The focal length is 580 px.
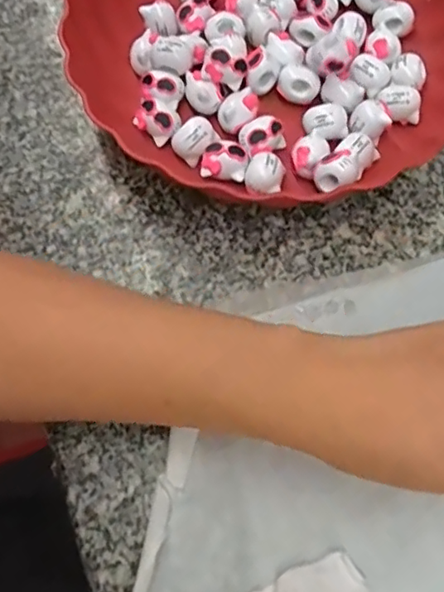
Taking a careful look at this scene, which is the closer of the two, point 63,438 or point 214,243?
point 63,438

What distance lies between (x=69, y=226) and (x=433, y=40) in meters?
0.26

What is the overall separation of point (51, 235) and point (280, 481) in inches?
7.19

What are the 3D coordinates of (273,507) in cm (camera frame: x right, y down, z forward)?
(2.4, 9.7, 27.4)

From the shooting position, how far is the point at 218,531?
272 millimetres

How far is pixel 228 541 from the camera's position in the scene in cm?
27.0

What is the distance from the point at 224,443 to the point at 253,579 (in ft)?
0.19

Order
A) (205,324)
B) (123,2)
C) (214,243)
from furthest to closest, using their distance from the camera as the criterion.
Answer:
1. (123,2)
2. (214,243)
3. (205,324)

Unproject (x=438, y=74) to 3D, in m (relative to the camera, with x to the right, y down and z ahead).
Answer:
(0.135, -0.139, 0.346)

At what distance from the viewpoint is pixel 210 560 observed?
0.27 m

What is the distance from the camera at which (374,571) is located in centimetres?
25.9

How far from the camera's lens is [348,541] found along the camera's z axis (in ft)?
0.86

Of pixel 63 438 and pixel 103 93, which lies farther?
pixel 103 93

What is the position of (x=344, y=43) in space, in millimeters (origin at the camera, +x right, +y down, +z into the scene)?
(71, -146, 322)

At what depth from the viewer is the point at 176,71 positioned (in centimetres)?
34.3

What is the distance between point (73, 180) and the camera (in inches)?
13.55

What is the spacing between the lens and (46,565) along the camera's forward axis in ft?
1.14

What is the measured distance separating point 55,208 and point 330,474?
21.0 cm

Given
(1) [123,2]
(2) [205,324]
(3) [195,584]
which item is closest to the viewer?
(2) [205,324]

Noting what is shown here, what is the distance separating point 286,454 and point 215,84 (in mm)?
213

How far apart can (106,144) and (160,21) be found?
8.7 centimetres

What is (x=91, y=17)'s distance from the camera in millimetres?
342
